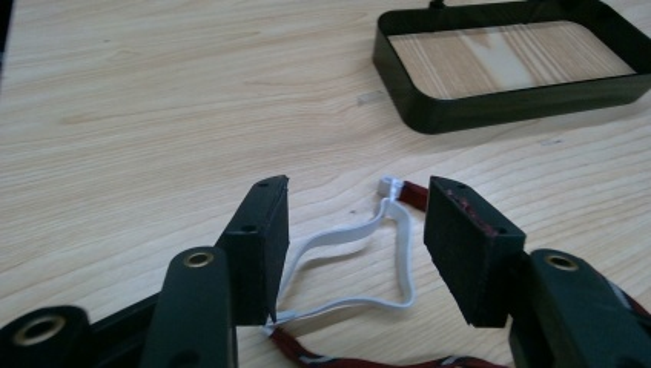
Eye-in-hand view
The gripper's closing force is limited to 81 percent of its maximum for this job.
The spot at pixel (x=363, y=169) and the spot at pixel (x=115, y=45): which of them is farther from the lens? Use a full sentence. Between the spot at pixel (x=363, y=169) and the spot at pixel (x=115, y=45), the object deeper in the scene is the spot at pixel (x=115, y=45).
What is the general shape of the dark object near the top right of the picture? Rectangular with rounded corners
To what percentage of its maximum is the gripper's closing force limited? The closing force is limited to 81 percent of its maximum.
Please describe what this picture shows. Two dark gripper jaws are positioned above a light wooden surface on which lie a pale strap joined to a dark red band and a dark, open-topped frame or tray.
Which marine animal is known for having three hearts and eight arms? The octopus
Give me the depth of the spot at pixel (x=261, y=98). I need it in cm. No need to be exact. Use a full sentence. From the lens, the spot at pixel (x=261, y=98) is about 23 cm away.
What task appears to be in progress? The gripper appears to be about to pick up the strap-like item from the table.
The small white clasp seen at (x=387, y=184) — depth (cm)? No need to be exact. Use a full sentence. The camera sees the small white clasp seen at (x=387, y=184) at a depth of 18 cm.
